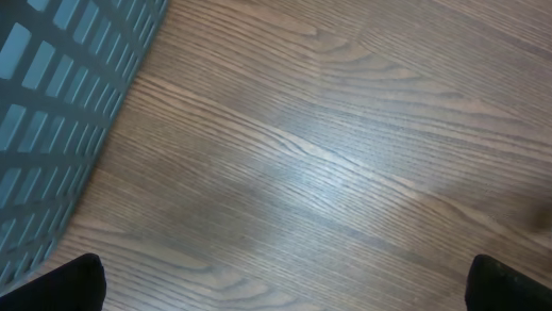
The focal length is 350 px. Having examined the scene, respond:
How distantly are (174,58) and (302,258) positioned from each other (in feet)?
0.837

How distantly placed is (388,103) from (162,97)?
0.249 m

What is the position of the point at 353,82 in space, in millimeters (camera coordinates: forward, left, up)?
(385, -87, 82)

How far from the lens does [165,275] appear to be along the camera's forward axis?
361mm

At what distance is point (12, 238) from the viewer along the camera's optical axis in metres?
0.242

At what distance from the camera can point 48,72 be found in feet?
0.654

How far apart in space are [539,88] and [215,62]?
1.253 ft

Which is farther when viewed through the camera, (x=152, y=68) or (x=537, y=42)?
(x=537, y=42)

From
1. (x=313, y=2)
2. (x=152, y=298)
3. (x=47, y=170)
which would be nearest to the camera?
(x=47, y=170)

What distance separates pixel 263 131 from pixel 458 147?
22.5 cm

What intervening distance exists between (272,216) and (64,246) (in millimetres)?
216

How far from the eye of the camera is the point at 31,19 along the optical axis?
6.54 inches

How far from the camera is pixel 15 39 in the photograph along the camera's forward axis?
6.40 inches

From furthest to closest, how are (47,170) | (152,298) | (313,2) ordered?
(313,2) → (152,298) → (47,170)

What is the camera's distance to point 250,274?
0.368 m

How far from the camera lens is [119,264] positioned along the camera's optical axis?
0.358 metres

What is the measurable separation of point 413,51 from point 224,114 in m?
0.226

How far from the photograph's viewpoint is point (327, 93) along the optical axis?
382 mm

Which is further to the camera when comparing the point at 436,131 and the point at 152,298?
the point at 436,131

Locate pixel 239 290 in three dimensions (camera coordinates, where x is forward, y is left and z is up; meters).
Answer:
(0.367, 0.038, -0.142)

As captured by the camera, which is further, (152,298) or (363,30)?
(363,30)

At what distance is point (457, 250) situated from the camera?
38.8cm

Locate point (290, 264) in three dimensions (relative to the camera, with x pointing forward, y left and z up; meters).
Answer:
(0.372, -0.016, -0.117)
